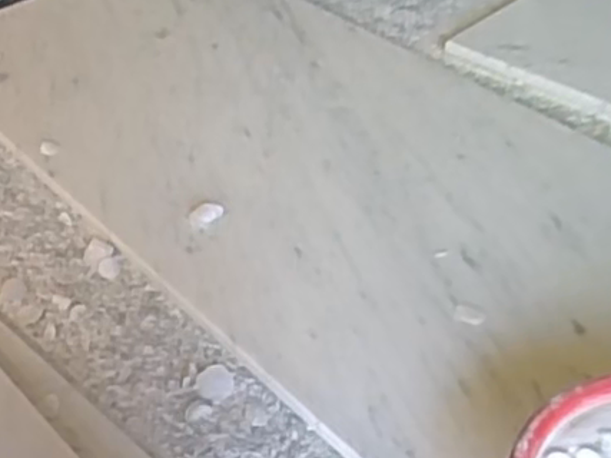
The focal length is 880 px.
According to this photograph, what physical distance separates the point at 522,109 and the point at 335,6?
20.0 centimetres

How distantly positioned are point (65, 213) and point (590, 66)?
0.398 m

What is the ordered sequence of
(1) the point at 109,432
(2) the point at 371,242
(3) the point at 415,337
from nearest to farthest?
(1) the point at 109,432 → (3) the point at 415,337 → (2) the point at 371,242

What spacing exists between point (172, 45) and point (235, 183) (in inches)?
7.29

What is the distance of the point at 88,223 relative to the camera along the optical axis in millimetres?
555

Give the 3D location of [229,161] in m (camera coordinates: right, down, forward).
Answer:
(-0.052, -0.046, 0.600)

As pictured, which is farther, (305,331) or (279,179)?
(279,179)

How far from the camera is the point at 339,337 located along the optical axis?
1.575 feet

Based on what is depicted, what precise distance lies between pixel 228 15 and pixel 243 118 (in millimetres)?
156

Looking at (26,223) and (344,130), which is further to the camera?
(344,130)

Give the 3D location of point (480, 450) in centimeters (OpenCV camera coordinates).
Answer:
(8.0, 10.4, 42.6)

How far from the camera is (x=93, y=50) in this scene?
698 mm

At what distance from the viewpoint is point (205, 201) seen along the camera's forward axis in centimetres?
55.4

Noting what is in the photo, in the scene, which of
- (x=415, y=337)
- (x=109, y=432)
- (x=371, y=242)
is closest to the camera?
(x=109, y=432)

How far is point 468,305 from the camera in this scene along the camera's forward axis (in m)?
0.500

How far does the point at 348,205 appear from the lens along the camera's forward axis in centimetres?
55.8

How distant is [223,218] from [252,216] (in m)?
0.018

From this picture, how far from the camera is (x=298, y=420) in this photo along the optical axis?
1.463ft

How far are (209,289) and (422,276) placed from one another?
0.120m

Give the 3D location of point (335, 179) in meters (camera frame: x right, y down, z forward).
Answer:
(0.018, -0.031, 0.581)

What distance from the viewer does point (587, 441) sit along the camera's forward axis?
0.399 metres

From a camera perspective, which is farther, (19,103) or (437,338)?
(19,103)

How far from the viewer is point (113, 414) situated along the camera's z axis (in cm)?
44.1
